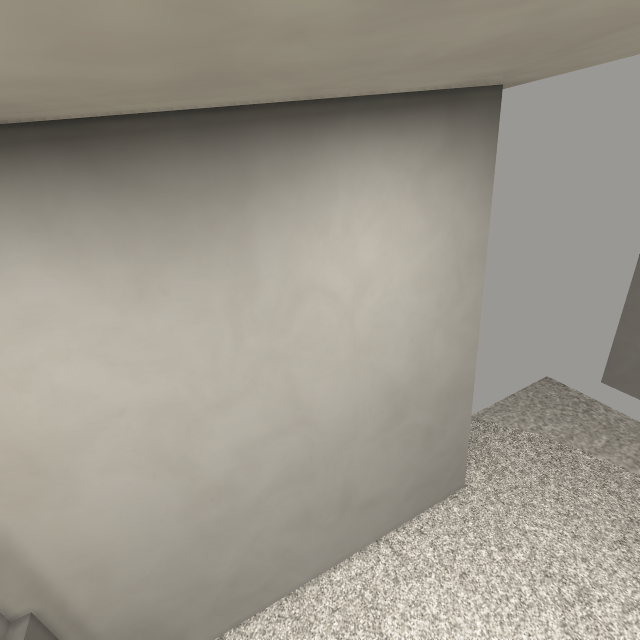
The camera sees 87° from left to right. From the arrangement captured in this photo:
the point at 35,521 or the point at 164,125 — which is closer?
the point at 164,125

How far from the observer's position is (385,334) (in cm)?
191.8

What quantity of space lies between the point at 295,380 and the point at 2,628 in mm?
1699

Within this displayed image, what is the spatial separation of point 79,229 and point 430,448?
2521 millimetres

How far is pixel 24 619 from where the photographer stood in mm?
1553

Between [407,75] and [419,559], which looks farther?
[419,559]

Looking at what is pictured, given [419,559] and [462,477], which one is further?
[462,477]

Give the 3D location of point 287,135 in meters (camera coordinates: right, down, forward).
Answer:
(-0.129, -0.730, 1.317)

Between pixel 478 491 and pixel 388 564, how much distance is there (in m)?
1.028

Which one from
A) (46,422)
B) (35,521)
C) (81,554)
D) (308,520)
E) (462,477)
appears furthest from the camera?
(462,477)

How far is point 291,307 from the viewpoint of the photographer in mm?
1596

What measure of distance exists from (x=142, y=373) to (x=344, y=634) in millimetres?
2180

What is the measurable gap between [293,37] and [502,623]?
3.126 metres

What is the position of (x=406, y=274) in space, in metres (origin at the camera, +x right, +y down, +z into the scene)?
(0.475, -0.250, 1.827)

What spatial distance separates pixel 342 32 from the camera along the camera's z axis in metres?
0.624

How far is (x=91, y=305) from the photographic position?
4.054 ft

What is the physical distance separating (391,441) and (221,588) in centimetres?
141.0

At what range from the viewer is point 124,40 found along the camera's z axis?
1.717ft

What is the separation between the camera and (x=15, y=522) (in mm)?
1398

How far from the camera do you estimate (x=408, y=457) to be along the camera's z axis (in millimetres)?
2449

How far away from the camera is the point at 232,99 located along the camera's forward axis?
1.093 m

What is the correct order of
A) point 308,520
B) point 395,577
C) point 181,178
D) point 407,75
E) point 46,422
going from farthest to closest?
point 395,577 > point 308,520 > point 46,422 > point 181,178 > point 407,75

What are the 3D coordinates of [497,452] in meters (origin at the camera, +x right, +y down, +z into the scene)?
(1.734, 1.294, 3.253)
